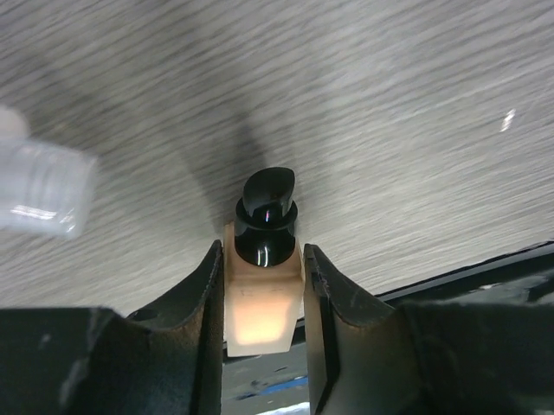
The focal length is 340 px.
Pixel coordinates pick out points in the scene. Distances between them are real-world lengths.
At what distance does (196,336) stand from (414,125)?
0.347ft

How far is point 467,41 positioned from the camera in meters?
0.11

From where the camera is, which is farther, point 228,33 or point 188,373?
point 228,33

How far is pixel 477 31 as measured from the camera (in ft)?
0.35

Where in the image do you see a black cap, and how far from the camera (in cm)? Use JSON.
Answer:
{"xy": [267, 221], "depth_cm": 11.9}

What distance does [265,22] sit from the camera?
0.10 meters

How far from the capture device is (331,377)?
81 millimetres

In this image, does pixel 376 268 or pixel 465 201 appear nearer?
pixel 465 201

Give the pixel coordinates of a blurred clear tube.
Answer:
(44, 186)

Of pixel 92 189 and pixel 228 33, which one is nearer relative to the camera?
pixel 228 33

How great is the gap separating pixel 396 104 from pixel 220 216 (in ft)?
0.27

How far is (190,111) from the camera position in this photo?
4.47 inches

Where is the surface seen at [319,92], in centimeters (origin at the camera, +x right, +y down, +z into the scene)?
(1.4, -3.9, 11.4)

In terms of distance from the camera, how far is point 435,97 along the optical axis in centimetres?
12.1

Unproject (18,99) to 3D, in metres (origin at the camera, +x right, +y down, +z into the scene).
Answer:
(-0.080, -0.034, 0.104)

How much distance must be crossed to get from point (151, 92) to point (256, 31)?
38 mm

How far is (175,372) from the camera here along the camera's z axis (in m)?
0.06

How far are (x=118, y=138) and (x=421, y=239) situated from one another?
14.7cm

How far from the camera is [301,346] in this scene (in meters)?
0.24
